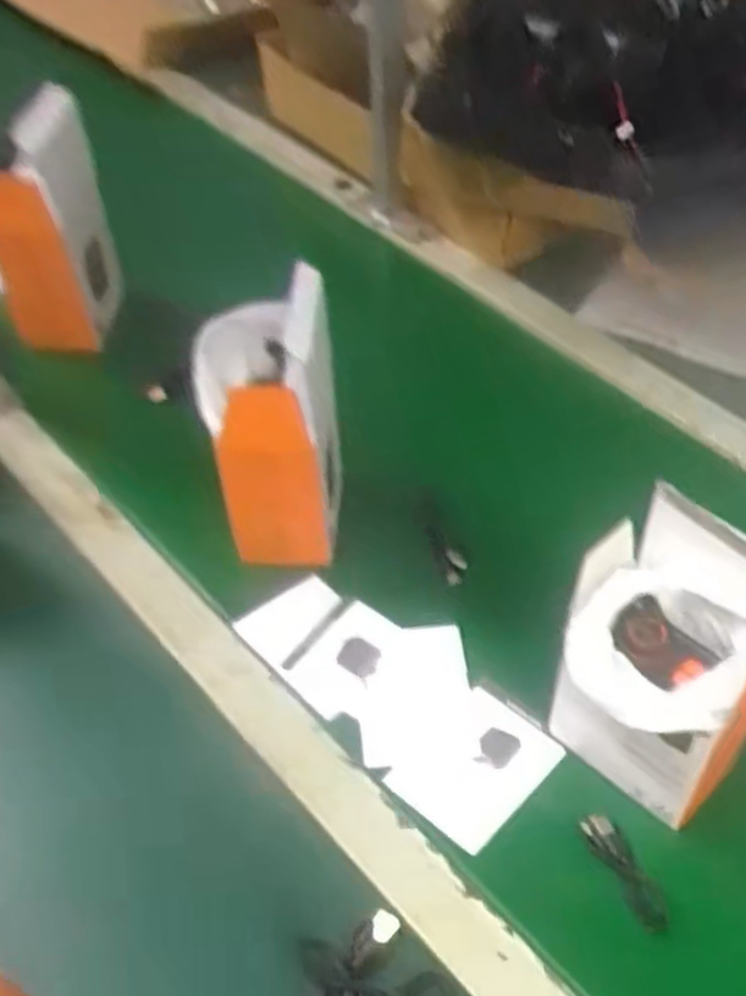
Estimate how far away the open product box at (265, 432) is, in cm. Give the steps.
Opposite edges: (297, 262), (322, 568)
True size: about 20.0 cm
Apparent size = sqrt((322 - 297)^2 + (568 - 262)^2) = 307 px
Focal length: about 930 px
Depth = focal length * true size / apparent size = 930 * 20.0 / 307 = 60.6 cm
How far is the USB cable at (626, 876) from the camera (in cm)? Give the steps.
Opposite edges: (588, 815), (664, 932)
True size: about 7.8 cm
Apparent size = sqrt((664 - 588)^2 + (932 - 815)^2) = 140 px
Depth = focal length * true size / apparent size = 930 * 7.8 / 140 = 51.8 cm
